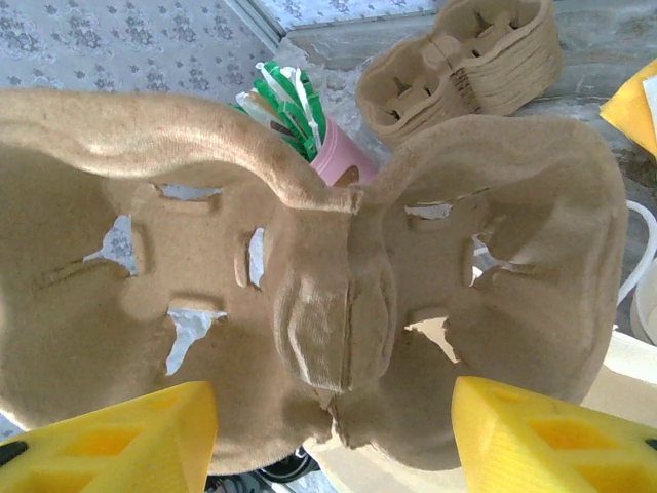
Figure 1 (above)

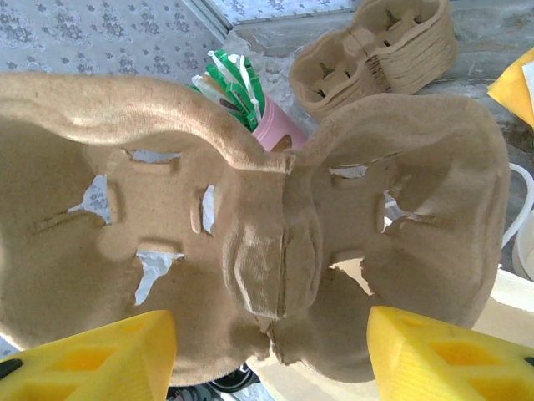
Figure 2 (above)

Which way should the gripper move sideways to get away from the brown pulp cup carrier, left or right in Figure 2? Left
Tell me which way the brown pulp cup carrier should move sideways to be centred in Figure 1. Left
